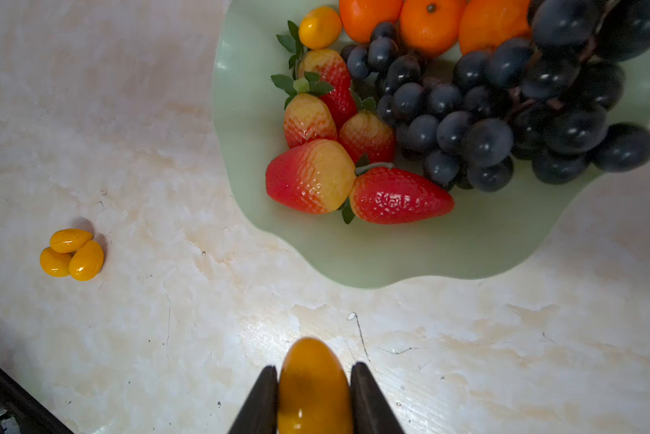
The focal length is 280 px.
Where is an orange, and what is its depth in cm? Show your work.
Pixel: (432, 12)
Endpoints: (400, 13), (459, 28)
Size in pixels = √((459 − 400)² + (28 − 13)²) = 61 px
Physical size ≈ 3.7 cm
Distance from the camera = focal length × physical size ÷ size in pixels = 280 × 3.7 ÷ 61 = 17.0 cm
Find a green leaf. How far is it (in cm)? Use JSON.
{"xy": [284, 38], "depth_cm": 19.5}
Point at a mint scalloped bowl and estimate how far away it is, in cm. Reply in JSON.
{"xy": [471, 244], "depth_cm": 14.3}
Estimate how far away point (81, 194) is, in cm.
31.3
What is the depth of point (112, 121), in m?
0.301
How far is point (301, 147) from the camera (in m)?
0.165
